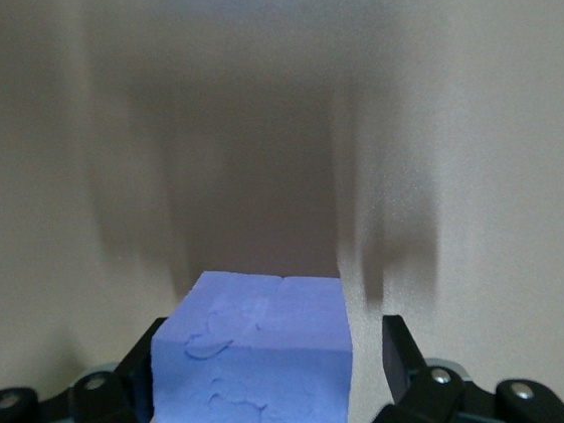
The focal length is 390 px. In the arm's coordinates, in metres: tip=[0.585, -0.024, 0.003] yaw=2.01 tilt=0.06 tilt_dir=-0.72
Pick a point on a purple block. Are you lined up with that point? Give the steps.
Purple block: at (253, 347)
Going straight down, the gripper lands at: (280, 324)
Gap right in the picture: about -0.002 m
Gap up in the picture: about 0.019 m, after correcting for the viewing angle (in raw pixels, the point is below the landing spot)
Picture right, in the arm's axes = (cos(yaw), sin(yaw)) = (cos(2.01), sin(2.01)) = (-0.425, 0.905)
Picture up, in the arm's axes = (-sin(yaw), cos(yaw)) = (-0.905, -0.425)
Move = gap right * picture right + gap up * picture up = -0.002 * (-0.425, 0.905) + 0.019 * (-0.905, -0.425) = (-0.016, -0.010) m
Target = tip + move = (0.585, -0.024) + (-0.016, -0.010) = (0.569, -0.034) m
Distance to move = sqrt((-0.016)^2 + (-0.010)^2) = 0.019 m
Lined up (within 0.02 m)? 0.019 < 0.02, so yes
